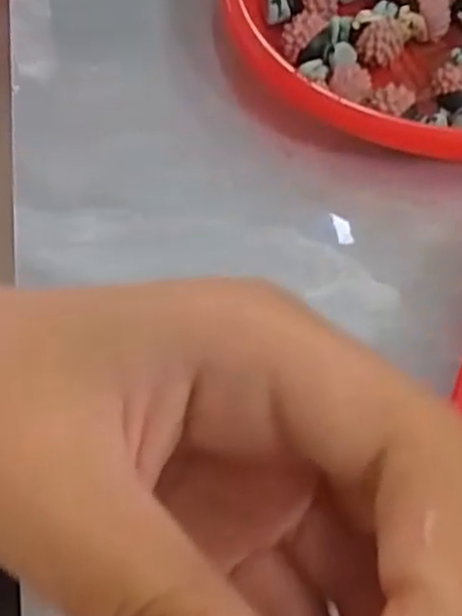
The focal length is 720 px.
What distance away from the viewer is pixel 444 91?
0.244 metres

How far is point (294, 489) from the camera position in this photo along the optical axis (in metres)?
0.121

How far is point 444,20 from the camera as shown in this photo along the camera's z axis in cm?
26.4

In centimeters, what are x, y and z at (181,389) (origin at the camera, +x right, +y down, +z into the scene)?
(-0.7, 1.2, 11.3)

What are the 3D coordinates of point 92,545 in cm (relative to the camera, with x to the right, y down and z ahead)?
(-1.8, 3.1, 9.9)

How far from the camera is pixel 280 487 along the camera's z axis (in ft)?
0.397

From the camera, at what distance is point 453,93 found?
9.53 inches

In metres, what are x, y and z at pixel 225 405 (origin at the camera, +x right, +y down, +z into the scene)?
(0.000, 0.015, 0.110)

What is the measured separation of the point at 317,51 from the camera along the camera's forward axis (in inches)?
10.45

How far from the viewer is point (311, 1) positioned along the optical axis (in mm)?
273

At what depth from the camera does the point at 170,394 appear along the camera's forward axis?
0.371 feet

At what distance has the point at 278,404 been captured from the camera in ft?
0.336
